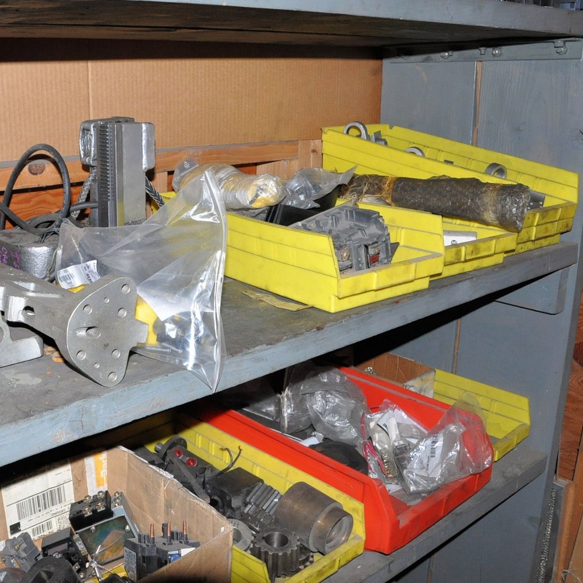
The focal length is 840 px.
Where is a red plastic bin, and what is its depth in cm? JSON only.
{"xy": [356, 484], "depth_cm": 120.6}
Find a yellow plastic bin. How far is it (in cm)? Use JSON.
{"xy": [459, 167], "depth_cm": 138.8}
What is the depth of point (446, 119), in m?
1.63
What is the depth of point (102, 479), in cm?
133.2
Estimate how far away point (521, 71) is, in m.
1.49
